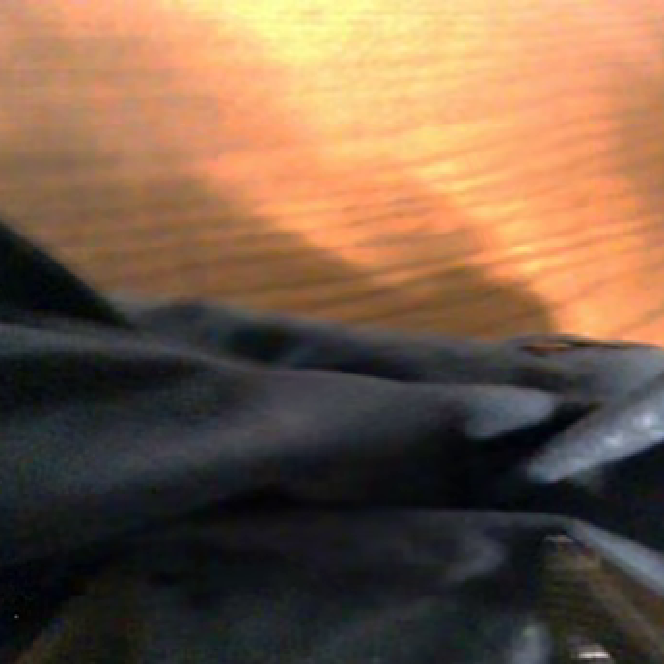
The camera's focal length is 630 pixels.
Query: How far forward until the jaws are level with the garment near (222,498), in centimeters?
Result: 2.6 centimeters
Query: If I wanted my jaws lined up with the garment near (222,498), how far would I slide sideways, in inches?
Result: Left 0.9 inches
